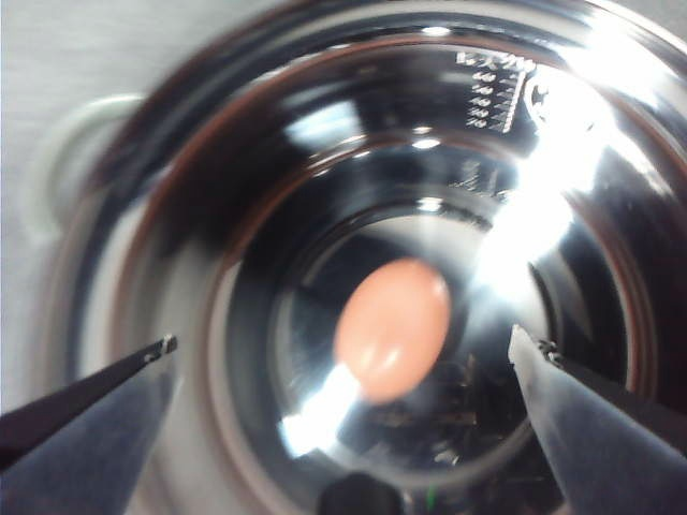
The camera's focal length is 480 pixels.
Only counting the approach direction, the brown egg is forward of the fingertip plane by 5.0 cm.
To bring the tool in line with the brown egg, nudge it right.
